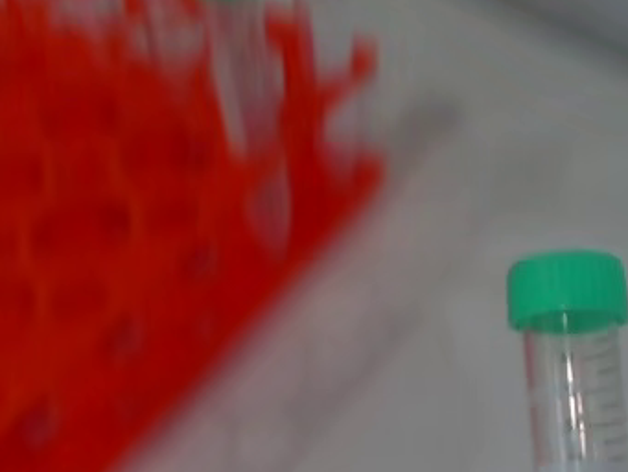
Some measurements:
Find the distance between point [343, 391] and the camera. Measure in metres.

Roughly 0.341 m.

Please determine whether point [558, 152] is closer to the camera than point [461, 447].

No.

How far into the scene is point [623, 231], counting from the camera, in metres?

About 0.376 m from the camera.

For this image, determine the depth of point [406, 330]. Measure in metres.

Around 0.354 m.

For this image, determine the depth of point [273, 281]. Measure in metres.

The depth is 0.368 m.

